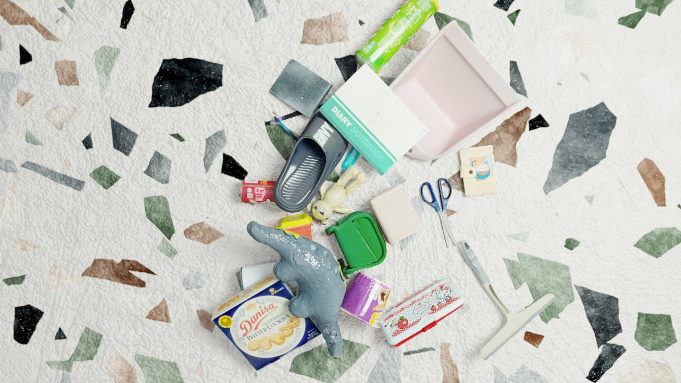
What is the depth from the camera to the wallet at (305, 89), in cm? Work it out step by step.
Opposite edges: (279, 75), (321, 103)
Physical span across the view ≈ 11.8 cm
Span in the image = √((321 − 279)² + (103 − 75)²) = 50 px
Focal length ≈ 490 px
Depth = focal length × physical span ÷ span in the image = 490 × 11.8 ÷ 50 = 115.6 cm
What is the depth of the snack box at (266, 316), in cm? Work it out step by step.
Opposite edges: (241, 290), (288, 352)
Physical span across the view ≈ 17.7 cm
Span in the image = √((288 − 241)² + (352 − 290)²) = 78 px
Depth = focal length × physical span ÷ span in the image = 490 × 17.7 ÷ 78 = 111.2 cm
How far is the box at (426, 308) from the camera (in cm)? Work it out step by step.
Opposite edges: (384, 335), (458, 289)
Physical span across the view ≈ 20.2 cm
Span in the image = √((458 − 384)² + (335 − 289)²) = 87 px
Depth = focal length × physical span ÷ span in the image = 490 × 20.2 ÷ 87 = 113.8 cm
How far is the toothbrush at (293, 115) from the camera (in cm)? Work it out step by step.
Opposite edges: (264, 122), (320, 106)
Physical span across the view ≈ 13.6 cm
Span in the image = √((320 − 264)² + (122 − 106)²) = 58 px
Depth = focal length × physical span ÷ span in the image = 490 × 13.6 ÷ 58 = 114.9 cm
